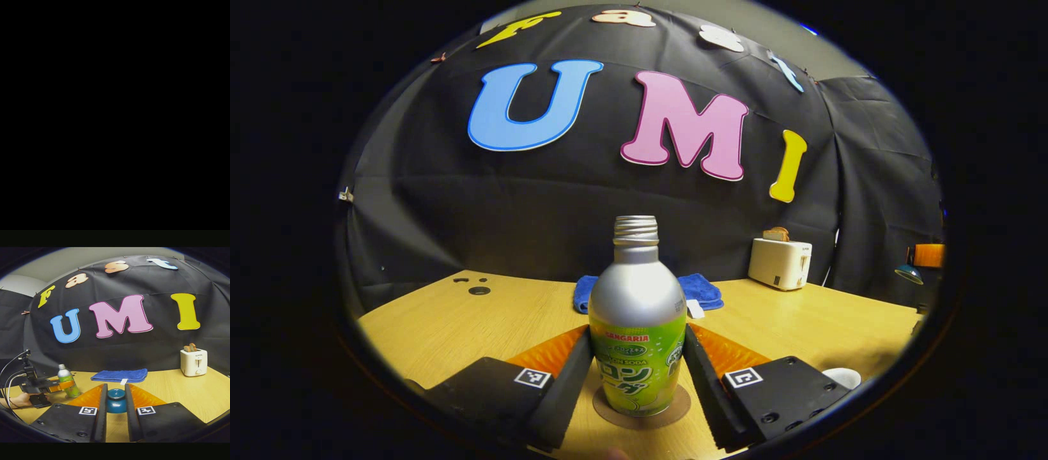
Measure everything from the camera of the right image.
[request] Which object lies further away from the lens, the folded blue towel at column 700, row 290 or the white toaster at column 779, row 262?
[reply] the white toaster
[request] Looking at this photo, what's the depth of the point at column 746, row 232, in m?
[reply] ~0.616 metres
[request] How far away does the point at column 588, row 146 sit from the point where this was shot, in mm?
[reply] ~405 millimetres
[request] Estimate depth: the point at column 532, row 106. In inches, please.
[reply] ~12.9 inches
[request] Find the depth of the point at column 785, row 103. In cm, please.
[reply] ~52.9 centimetres
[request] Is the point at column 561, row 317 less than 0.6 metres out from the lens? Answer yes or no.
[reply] yes
